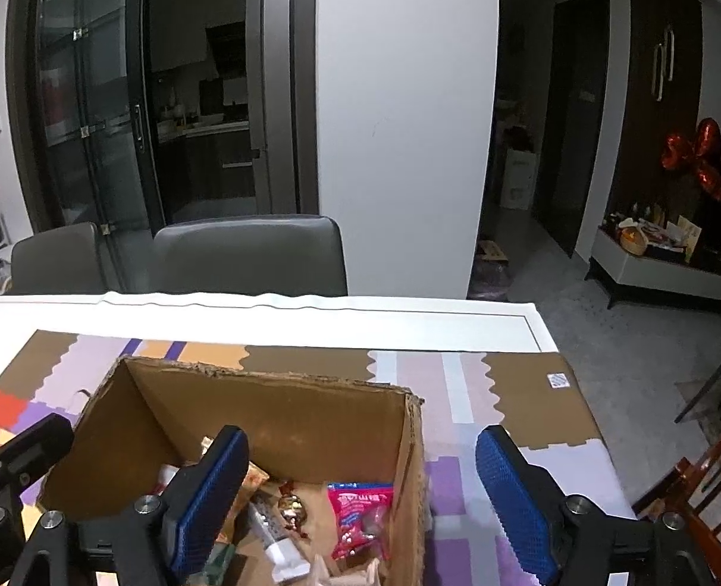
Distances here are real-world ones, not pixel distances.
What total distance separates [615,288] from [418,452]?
228.2 centimetres

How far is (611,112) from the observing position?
1.757m

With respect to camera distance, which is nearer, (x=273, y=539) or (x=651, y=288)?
(x=273, y=539)

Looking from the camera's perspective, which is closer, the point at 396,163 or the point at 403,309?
the point at 403,309

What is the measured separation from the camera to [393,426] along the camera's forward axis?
24.9 centimetres

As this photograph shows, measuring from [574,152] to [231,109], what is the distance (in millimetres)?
3072

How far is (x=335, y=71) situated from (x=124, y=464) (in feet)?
3.947

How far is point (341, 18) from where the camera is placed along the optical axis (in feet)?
3.112

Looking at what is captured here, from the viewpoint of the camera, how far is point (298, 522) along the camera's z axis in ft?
0.897

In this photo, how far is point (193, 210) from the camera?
10.214 ft

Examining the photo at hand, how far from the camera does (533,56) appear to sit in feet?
8.989

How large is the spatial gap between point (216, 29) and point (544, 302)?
349.1cm

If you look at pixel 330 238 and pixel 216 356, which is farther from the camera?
pixel 330 238

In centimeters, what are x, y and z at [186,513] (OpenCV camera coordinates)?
(-4.2, 5.1, 6.9)

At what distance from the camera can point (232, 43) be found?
268.1cm

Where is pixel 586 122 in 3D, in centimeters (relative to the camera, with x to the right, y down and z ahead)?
(164.5, -130.3, 212.6)

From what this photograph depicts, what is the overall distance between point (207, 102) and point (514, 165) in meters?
3.059

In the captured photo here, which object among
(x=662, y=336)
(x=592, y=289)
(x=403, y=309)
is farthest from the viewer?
(x=592, y=289)

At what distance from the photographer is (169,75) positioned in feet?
9.396

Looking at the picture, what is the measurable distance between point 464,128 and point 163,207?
4.182ft

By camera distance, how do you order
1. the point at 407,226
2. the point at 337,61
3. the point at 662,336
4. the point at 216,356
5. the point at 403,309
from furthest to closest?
1. the point at 662,336
2. the point at 407,226
3. the point at 337,61
4. the point at 403,309
5. the point at 216,356

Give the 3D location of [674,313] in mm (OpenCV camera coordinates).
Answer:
(2215, 78, 1880)

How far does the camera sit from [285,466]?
0.295 meters
